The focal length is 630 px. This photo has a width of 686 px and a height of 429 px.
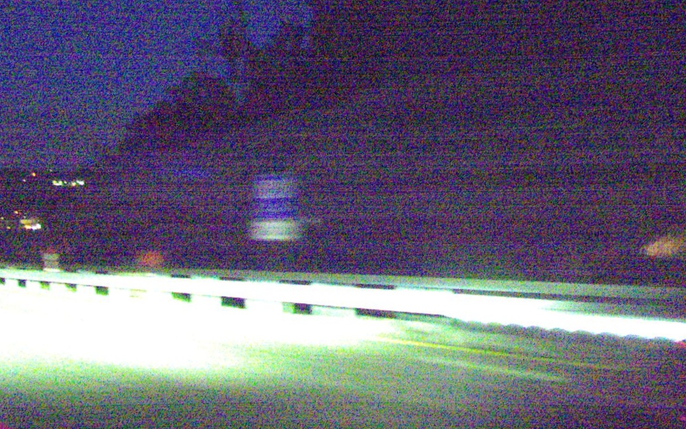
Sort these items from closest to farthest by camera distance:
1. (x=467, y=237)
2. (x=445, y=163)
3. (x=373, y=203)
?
1. (x=467, y=237)
2. (x=445, y=163)
3. (x=373, y=203)

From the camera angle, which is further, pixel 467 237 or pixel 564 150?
pixel 467 237

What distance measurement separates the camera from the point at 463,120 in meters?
61.1

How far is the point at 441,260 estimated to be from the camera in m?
53.2

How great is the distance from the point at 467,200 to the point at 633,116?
15.3m

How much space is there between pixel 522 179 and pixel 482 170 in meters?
4.09

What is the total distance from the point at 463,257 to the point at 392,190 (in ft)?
36.0

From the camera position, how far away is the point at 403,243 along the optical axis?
201 ft

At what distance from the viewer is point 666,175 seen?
46.4 metres

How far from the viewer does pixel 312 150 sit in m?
74.0

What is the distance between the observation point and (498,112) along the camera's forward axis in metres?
67.8

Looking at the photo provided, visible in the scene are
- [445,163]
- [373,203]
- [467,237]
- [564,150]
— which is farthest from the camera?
[373,203]

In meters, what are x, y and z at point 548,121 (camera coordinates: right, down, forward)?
(18.15, -7.94, 55.49)

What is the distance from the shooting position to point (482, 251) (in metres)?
53.3

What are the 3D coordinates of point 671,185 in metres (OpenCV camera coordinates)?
(24.17, -2.03, 46.08)

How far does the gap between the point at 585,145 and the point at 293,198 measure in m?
33.9

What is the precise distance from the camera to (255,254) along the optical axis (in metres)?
76.6

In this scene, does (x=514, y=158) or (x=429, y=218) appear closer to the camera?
(x=514, y=158)

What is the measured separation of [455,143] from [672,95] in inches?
751

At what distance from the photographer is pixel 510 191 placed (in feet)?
179

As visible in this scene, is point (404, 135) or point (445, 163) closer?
point (445, 163)

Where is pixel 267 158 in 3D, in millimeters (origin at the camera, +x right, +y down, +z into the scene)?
(-9472, -6908, 79591)

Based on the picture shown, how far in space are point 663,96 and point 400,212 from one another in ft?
84.2
